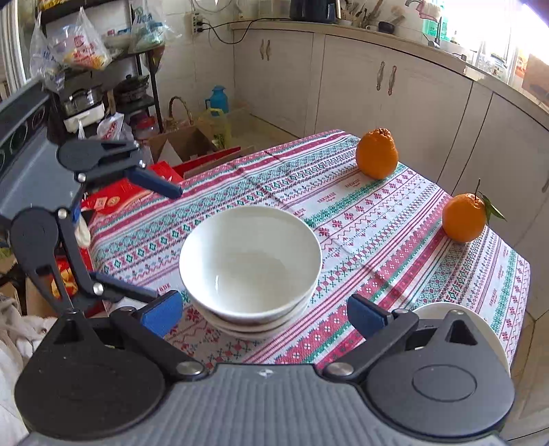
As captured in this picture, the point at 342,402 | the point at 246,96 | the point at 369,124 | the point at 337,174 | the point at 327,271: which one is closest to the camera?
the point at 342,402

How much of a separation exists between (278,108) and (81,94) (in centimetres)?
120.3

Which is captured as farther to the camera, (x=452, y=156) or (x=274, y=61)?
(x=274, y=61)

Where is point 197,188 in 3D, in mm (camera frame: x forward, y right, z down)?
(403, -111, -77)

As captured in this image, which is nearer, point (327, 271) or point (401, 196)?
point (327, 271)

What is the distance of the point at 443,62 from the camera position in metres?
0.601

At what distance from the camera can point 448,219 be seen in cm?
33.3

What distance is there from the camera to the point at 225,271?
0.214 meters

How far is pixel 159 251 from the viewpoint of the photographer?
0.312 metres

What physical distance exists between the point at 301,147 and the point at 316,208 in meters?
0.191

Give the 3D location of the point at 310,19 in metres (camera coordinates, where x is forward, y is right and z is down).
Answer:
(0.982, 0.239, -1.149)

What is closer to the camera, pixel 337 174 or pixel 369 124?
pixel 337 174

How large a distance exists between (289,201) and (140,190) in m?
0.455

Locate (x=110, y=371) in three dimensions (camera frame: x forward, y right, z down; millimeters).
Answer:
(49, -39, 34)

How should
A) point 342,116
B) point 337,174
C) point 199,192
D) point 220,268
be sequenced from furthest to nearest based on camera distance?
1. point 342,116
2. point 337,174
3. point 199,192
4. point 220,268

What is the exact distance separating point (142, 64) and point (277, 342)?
5.714 feet

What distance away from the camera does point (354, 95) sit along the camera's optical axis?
1.048 m

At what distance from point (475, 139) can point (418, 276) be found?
0.827 metres

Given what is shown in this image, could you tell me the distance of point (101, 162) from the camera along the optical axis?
190 millimetres

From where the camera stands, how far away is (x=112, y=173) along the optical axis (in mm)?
189

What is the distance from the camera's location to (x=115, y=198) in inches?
24.13

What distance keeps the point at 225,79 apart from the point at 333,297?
1.895 meters

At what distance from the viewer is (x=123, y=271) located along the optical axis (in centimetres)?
28.5
